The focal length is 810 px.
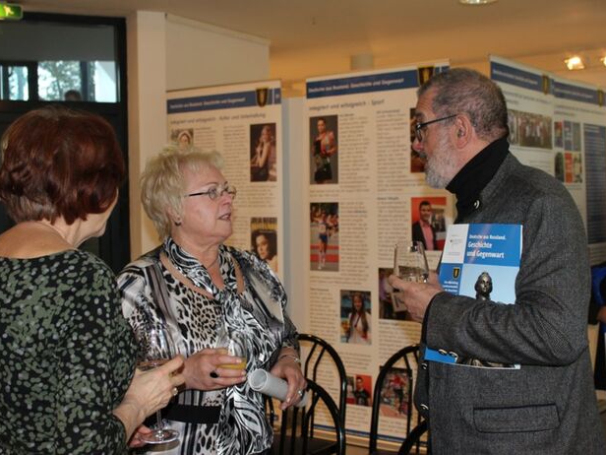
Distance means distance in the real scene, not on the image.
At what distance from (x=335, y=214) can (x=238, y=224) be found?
0.77m

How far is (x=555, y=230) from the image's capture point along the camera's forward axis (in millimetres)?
1887

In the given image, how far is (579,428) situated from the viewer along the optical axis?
197 centimetres

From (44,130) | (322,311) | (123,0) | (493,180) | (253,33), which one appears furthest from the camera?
(253,33)

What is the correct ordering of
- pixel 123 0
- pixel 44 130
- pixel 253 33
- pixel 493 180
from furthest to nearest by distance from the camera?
1. pixel 253 33
2. pixel 123 0
3. pixel 493 180
4. pixel 44 130

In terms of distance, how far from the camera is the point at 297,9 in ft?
23.0

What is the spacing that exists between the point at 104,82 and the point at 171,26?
76 centimetres

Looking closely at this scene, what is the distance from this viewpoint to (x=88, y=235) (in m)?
1.71

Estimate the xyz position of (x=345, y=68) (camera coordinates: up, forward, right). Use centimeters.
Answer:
(208, 1069, 56)

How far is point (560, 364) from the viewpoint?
1877 mm

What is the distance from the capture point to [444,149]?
6.99 ft

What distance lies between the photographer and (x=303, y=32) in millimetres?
8111

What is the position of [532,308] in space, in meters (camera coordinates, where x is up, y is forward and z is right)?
(-0.18, 1.84, 0.52)

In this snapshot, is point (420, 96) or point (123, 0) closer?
point (420, 96)

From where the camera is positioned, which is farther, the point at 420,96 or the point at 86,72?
the point at 86,72

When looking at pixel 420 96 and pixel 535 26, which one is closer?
pixel 420 96

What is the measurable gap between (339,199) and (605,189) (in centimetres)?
198

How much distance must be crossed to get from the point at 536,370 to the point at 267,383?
2.33 ft

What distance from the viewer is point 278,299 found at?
260cm

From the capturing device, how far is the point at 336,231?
526 cm

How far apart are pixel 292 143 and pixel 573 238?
3.74 m

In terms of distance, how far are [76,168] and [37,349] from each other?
368 millimetres

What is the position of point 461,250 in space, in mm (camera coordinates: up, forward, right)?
(-59, 2084, 404)
